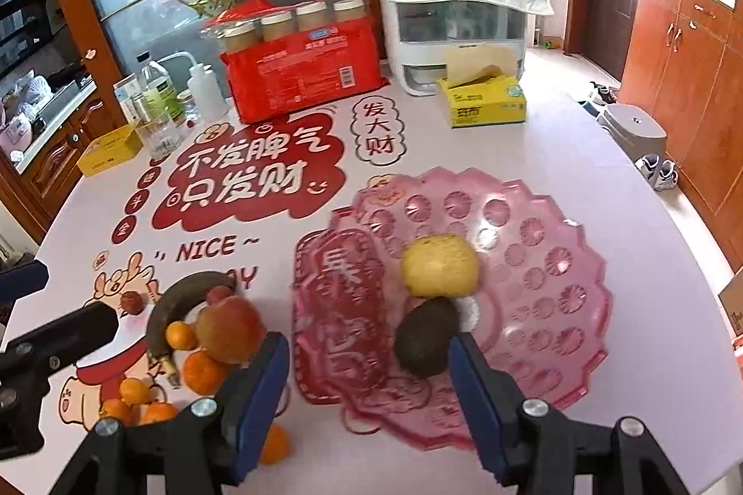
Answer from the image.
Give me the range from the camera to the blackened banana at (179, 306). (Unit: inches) It's about 13.9 inches away.
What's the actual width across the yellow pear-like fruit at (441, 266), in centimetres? 7.2 centimetres
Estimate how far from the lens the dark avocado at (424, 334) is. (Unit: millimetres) Maybe 267 millimetres.
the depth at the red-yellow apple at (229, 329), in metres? Roughly 0.291 metres.
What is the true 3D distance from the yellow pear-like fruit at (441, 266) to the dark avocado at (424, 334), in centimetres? I get 6.3 centimetres.
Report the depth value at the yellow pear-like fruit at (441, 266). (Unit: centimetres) The camera is 29.7 centimetres from the yellow pear-like fruit at (441, 266).
